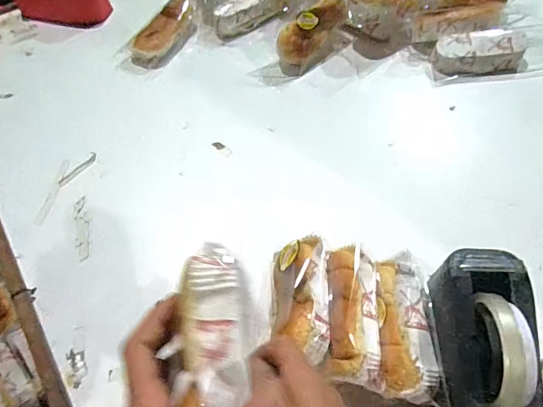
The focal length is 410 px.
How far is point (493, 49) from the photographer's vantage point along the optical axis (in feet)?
2.17

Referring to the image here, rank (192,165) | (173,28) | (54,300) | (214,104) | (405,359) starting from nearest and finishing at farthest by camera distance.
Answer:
(405,359) → (54,300) → (192,165) → (214,104) → (173,28)

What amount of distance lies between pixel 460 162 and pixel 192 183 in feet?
1.22

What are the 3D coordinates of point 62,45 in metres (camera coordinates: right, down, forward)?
(-0.419, -0.317, 0.790)

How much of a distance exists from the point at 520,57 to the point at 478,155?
0.23 m

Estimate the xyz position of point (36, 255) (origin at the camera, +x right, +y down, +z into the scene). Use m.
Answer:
(-0.302, 0.066, 0.514)

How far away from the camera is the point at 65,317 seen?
469mm

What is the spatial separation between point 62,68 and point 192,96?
0.967 feet

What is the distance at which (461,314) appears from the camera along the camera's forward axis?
0.37 m

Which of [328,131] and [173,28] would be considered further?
[173,28]

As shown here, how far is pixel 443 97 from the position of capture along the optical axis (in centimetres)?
64.3

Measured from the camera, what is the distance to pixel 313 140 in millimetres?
620

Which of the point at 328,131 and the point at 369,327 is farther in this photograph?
the point at 328,131

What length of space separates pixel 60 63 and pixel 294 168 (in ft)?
1.68

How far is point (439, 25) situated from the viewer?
68.1 cm

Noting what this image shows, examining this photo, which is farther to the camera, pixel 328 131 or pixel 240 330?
pixel 328 131

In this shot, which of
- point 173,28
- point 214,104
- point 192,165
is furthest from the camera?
point 173,28

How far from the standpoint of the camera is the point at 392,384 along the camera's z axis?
15.25 inches

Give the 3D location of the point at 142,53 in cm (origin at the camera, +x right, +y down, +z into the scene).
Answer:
(-23.1, -26.9, 71.3)

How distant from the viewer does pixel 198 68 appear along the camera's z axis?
70.5 cm

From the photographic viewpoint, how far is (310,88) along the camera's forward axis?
2.218 feet

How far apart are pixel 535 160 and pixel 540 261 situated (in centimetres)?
15.6

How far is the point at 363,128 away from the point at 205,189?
0.26 meters
